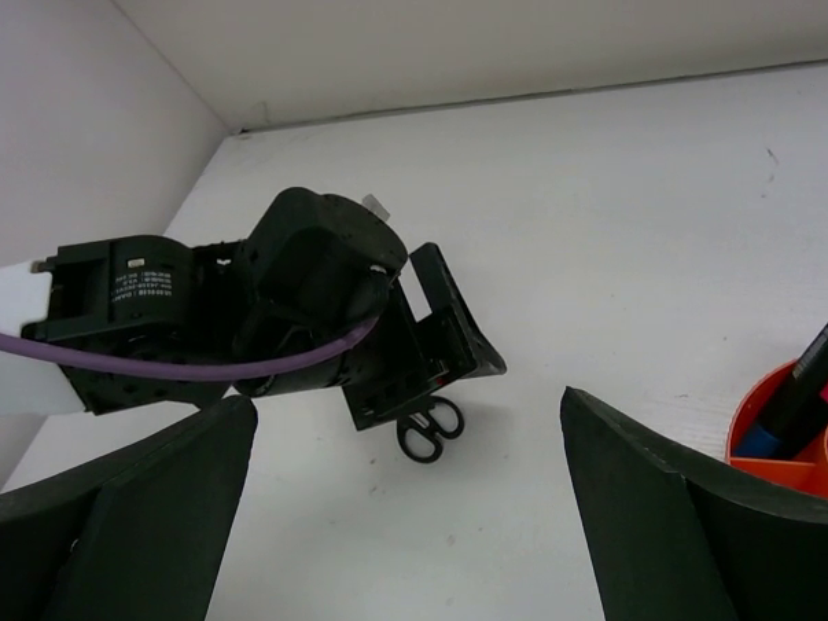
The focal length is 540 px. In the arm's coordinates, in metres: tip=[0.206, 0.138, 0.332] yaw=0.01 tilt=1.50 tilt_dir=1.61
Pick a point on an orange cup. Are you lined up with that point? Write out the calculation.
Orange cup: at (747, 412)
Spot straight below the gripper: (590, 594)
Gap right in the picture ≈ 0.123 m
Gap up in the picture ≈ 0.079 m
Picture right, in the arm's axes = (cos(yaw), sin(yaw)) = (cos(0.01), sin(0.01)) = (1.000, 0.010)
Picture up, in the arm's axes = (-sin(yaw), cos(yaw)) = (-0.010, 1.000)
Move = gap right * picture right + gap up * picture up = 0.123 * (1.000, 0.010) + 0.079 * (-0.010, 1.000) = (0.122, 0.080) m
New position = tip + move = (0.206, 0.138) + (0.122, 0.080) = (0.328, 0.218) m
Length of the move = sqrt(0.122^2 + 0.080^2) = 0.146 m
Lined up (within 0.02 m)? 0.146 >= 0.02, so no
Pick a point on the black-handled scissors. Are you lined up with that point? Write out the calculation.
Black-handled scissors: at (430, 433)
Spot straight below the gripper: (590, 594)
Gap right in the picture ≈ -0.119 m
Gap up in the picture ≈ 0.144 m
Picture right, in the arm's axes = (cos(yaw), sin(yaw)) = (cos(0.01), sin(0.01)) = (1.000, 0.010)
Picture up, in the arm's axes = (-sin(yaw), cos(yaw)) = (-0.010, 1.000)
Move = gap right * picture right + gap up * picture up = -0.119 * (1.000, 0.010) + 0.144 * (-0.010, 1.000) = (-0.120, 0.143) m
New position = tip + move = (0.206, 0.138) + (-0.120, 0.143) = (0.086, 0.281) m
Length of the move = sqrt((-0.120)^2 + 0.143^2) = 0.187 m
Lined up (within 0.02 m)? 0.187 >= 0.02, so no
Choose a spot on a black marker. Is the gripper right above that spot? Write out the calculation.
Black marker: at (812, 368)
Spot straight below the gripper: (590, 594)
Gap right in the picture ≈ 0.158 m
Gap up in the picture ≈ 0.087 m
Picture right, in the arm's axes = (cos(yaw), sin(yaw)) = (cos(0.01), sin(0.01)) = (1.000, 0.010)
Picture up, in the arm's axes = (-sin(yaw), cos(yaw)) = (-0.010, 1.000)
Move = gap right * picture right + gap up * picture up = 0.158 * (1.000, 0.010) + 0.087 * (-0.010, 1.000) = (0.157, 0.089) m
New position = tip + move = (0.206, 0.138) + (0.157, 0.089) = (0.363, 0.227) m
Length of the move = sqrt(0.157^2 + 0.089^2) = 0.180 m
Lined up (within 0.02 m)? 0.180 >= 0.02, so no
